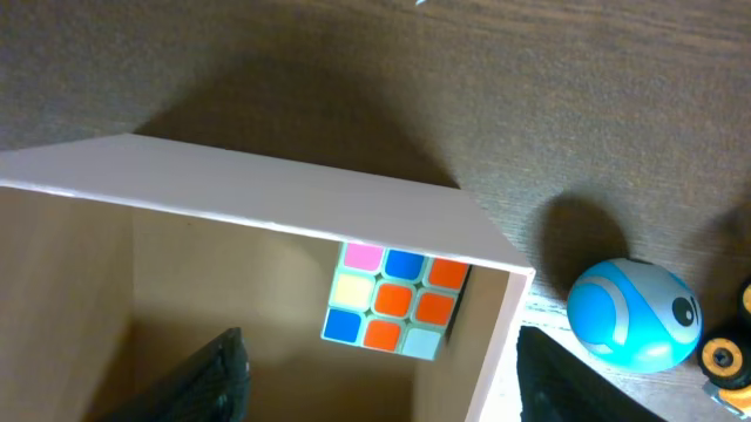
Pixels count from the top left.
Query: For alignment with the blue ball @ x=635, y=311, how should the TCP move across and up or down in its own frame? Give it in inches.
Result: 5.0 right / 1.9 down
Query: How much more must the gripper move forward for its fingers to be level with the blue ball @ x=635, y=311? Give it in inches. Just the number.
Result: 2.9
